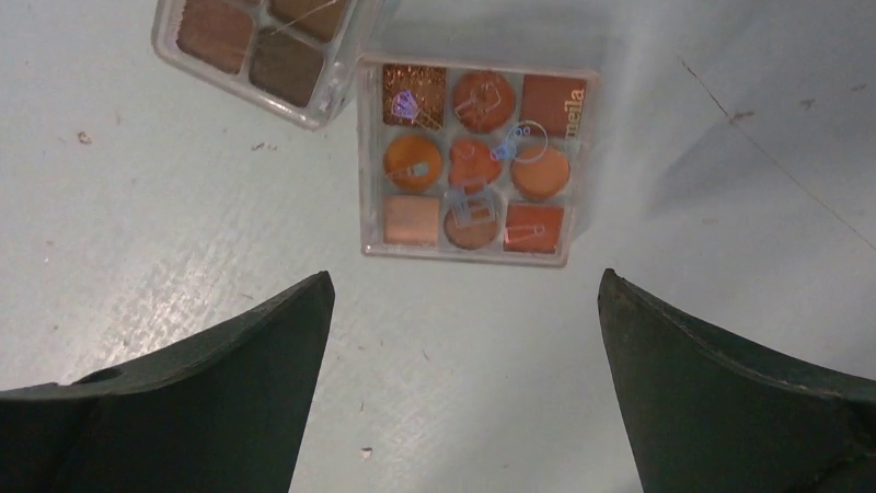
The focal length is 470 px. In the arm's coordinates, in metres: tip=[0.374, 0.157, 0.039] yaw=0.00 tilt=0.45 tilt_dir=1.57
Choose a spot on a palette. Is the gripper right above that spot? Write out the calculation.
Palette: at (475, 132)
Where the gripper would land: (463, 253)
Gap right in the image ≈ 0.004 m
Gap up in the image ≈ 0.044 m
Image right, in the arm's axes = (cos(yaw), sin(yaw)) = (cos(0.00), sin(0.00)) = (1.000, 0.000)
Image up, in the arm's axes = (-sin(yaw), cos(yaw)) = (0.000, 1.000)
Move = gap right × image right + gap up × image up = 0.004 × (1.000, 0.000) + 0.044 × (0.000, 1.000) = (0.004, 0.044) m
Goal = tip + move = (0.374, 0.157) + (0.004, 0.044) = (0.378, 0.201) m
Length of the move = √(0.004² + 0.044²) = 0.044 m
Lined up (within 0.02 m)? 0.044 ≥ 0.02, so no
